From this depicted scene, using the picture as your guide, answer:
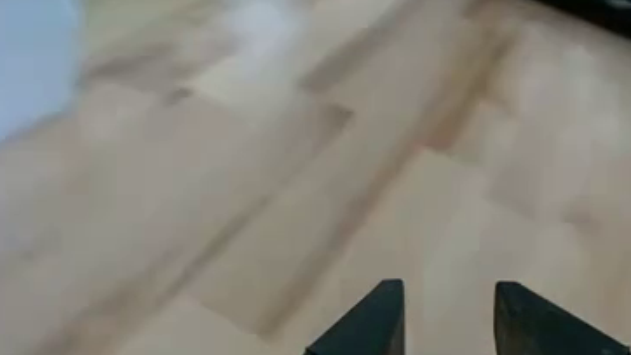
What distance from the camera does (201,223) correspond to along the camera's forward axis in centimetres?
25.6

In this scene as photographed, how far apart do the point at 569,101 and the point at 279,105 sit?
0.208 m

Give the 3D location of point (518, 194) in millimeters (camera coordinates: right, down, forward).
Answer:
(113, 9, 301)

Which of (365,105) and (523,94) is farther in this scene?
(523,94)

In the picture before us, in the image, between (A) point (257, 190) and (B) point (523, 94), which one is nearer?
(A) point (257, 190)

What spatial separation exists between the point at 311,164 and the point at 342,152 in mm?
21

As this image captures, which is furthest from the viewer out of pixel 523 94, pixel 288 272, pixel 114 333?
pixel 523 94

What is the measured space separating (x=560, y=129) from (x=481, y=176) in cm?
8.9

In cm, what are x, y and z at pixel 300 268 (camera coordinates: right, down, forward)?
(-0.6, 3.9, 24.4)

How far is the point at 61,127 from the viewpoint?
0.290 metres

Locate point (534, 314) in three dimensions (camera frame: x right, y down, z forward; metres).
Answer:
(0.034, 0.022, 0.084)

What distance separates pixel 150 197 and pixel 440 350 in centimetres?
14.3

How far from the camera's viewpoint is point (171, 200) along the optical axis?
0.264 metres

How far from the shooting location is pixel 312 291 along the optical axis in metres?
0.236

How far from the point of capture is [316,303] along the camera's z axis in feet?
0.760

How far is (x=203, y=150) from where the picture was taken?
293mm

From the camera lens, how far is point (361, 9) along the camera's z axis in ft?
1.429

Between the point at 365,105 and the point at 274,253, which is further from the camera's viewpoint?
the point at 365,105

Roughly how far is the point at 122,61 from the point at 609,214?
0.945 ft

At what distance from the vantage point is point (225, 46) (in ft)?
1.205

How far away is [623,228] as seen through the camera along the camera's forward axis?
0.291 m

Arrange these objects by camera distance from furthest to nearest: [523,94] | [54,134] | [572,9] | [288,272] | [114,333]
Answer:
1. [572,9]
2. [523,94]
3. [54,134]
4. [288,272]
5. [114,333]

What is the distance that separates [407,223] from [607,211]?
4.87 inches
